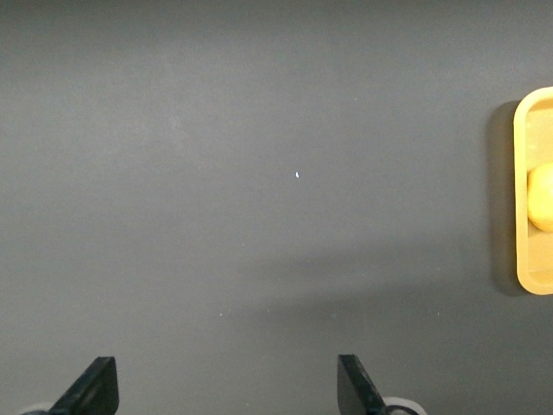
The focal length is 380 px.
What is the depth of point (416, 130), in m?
0.49
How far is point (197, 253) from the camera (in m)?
0.52
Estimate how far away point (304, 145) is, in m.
0.49
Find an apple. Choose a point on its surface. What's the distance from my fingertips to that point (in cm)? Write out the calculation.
Where the fingertips would meet: at (228, 380), depth ≈ 16.4 cm
Apple: at (544, 177), depth ≈ 45.9 cm
Ahead = object depth - fingertip depth = 45.9 - 16.4 = 29.5 cm
Right of the fingertips ≈ 36.9 cm
Down from the fingertips ≈ -13.6 cm
Distance = √(ahead² + right² + down²) = √(29.5² + 36.9² + (-13.6)²) = 49.2 cm
